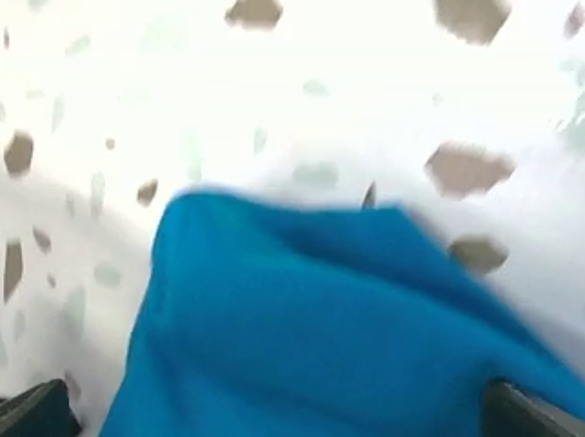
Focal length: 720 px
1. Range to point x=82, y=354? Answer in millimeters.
258 millimeters
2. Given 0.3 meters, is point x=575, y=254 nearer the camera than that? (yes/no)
yes
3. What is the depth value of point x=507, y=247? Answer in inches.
7 inches
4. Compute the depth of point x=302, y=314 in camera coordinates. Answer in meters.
0.17 meters
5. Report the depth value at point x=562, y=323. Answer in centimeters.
17 centimeters
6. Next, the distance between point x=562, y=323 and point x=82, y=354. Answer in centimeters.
17 centimeters
